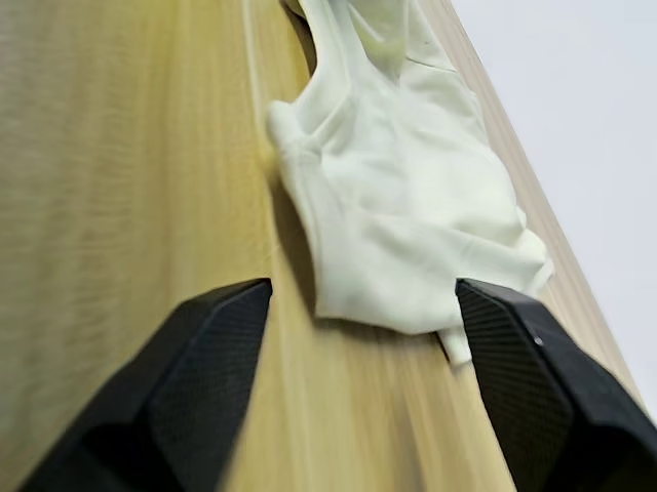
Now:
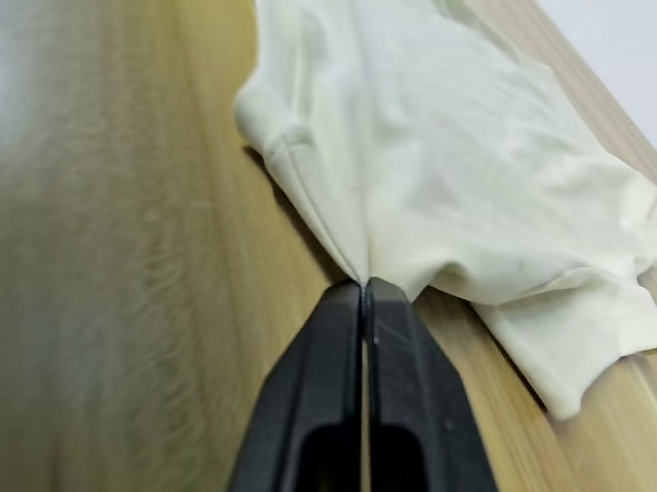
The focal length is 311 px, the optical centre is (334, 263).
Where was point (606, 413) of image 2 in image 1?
out of view
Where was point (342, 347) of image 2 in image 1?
on the gripper
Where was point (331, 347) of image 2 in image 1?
on the gripper
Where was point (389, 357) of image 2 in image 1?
on the gripper
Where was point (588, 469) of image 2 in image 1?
out of view
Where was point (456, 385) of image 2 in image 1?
on the gripper
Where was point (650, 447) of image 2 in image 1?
out of view
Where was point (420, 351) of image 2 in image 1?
on the gripper
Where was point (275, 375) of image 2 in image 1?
on the gripper
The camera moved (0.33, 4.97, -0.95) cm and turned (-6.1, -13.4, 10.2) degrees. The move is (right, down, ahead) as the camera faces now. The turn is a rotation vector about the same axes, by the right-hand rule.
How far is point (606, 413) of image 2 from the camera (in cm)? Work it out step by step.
Match in image 1: out of view, so can't triangulate
Depth ~ 17.1 cm
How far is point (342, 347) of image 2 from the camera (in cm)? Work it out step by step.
Match in image 1: it moves with the camera, so can't triangulate
Depth ~ 6.4 cm
